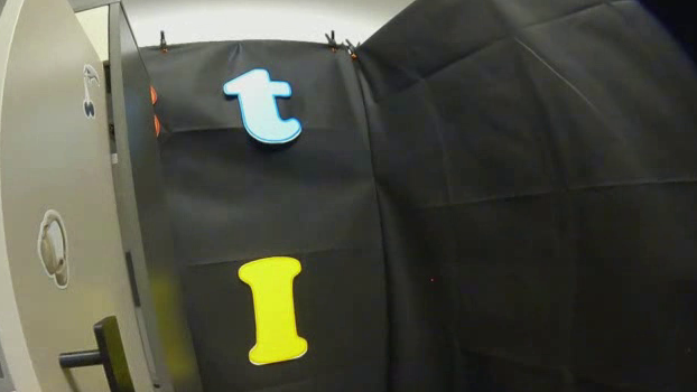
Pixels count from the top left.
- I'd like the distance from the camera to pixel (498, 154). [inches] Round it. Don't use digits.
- Twenty-nine inches.
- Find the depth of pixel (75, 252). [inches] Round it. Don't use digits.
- Eight inches.
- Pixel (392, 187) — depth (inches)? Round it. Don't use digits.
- Forty-two inches.
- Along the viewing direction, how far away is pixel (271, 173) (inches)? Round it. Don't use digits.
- Thirty-nine inches.
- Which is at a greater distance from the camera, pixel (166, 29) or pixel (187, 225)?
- Pixel (166, 29).
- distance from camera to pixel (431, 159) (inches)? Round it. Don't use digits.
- Thirty-six inches.
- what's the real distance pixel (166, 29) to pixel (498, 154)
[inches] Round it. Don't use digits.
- Forty-three inches.
